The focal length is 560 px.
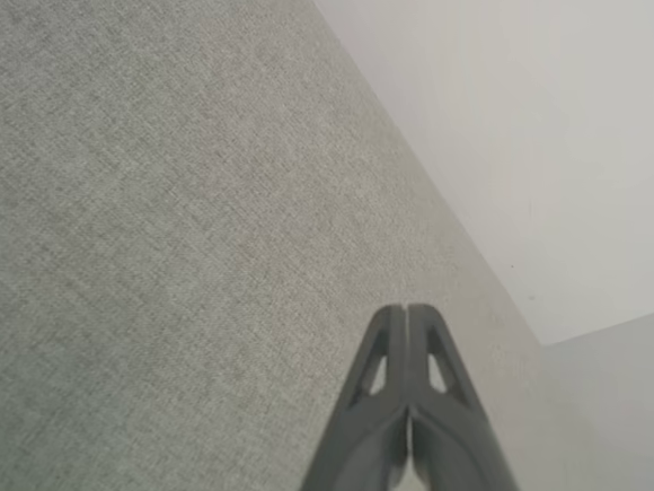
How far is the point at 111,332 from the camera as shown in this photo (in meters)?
0.17

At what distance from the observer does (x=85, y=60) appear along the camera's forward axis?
0.646 feet

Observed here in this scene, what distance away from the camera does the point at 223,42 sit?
0.26 m

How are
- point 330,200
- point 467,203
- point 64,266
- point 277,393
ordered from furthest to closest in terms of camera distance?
point 467,203, point 330,200, point 277,393, point 64,266

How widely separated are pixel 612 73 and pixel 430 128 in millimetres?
213

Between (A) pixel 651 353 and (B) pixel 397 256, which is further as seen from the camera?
(A) pixel 651 353

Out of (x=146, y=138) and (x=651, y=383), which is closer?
(x=146, y=138)

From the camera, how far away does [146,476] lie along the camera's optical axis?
0.17m

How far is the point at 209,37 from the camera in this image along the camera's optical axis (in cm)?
25.4

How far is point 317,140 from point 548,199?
1.513ft

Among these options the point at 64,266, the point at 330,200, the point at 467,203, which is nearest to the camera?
the point at 64,266

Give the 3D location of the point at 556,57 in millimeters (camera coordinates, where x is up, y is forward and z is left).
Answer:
(204, 553, -245)

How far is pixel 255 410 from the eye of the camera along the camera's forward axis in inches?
7.87

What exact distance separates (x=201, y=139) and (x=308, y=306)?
0.262ft

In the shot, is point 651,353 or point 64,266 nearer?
point 64,266

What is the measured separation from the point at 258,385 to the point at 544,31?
500 millimetres

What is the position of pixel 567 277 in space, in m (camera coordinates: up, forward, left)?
(-0.043, 0.723, -0.332)

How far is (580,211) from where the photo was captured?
2.156 ft

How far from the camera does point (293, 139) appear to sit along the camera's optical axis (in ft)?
0.90

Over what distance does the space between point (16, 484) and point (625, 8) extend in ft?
1.96

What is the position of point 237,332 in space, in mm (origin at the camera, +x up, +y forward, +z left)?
(-30, 205, 31)

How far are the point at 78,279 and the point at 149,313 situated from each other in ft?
0.08

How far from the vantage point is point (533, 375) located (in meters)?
0.43
